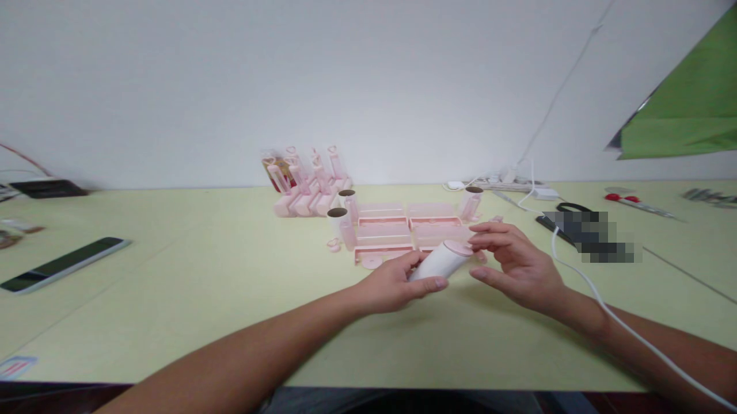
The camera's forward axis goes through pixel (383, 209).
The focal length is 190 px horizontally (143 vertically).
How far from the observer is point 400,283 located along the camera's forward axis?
24.2cm

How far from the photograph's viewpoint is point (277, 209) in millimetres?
491

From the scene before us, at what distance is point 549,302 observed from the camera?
19.7 centimetres

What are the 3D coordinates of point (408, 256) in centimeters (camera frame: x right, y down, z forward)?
(3.6, 9.2, 27.5)

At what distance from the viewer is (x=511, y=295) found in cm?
19.9

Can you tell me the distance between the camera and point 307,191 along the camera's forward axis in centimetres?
51.7

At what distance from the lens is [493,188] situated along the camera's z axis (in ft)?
2.018

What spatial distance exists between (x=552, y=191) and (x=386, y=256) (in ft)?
1.857

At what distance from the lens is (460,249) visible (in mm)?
244

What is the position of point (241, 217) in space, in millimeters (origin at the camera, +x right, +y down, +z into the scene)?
(-389, 28, 510)

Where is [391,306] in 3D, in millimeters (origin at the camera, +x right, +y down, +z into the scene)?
(9, 155, 228)

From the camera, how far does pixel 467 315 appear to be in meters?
0.274

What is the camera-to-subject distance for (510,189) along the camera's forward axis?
61.3cm
